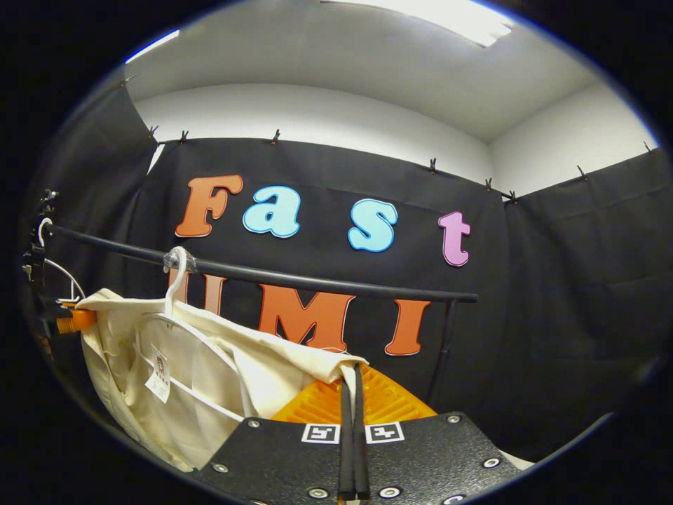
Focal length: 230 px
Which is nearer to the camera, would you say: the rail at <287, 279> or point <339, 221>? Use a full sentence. Of the rail at <287, 279> and point <339, 221>, the shallower in depth is the rail at <287, 279>.
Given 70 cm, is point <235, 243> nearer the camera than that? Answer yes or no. No
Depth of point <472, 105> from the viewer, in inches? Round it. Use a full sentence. From the lens, point <472, 105> is about 50 in away.
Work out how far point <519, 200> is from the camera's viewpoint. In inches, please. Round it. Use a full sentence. Point <519, 200> is at a depth of 39 in.
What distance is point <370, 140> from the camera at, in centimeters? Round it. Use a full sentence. Point <370, 140> has a depth from the camera of 126 cm.
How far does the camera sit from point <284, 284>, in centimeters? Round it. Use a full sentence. Looking through the camera, point <284, 284> is about 28 cm away.
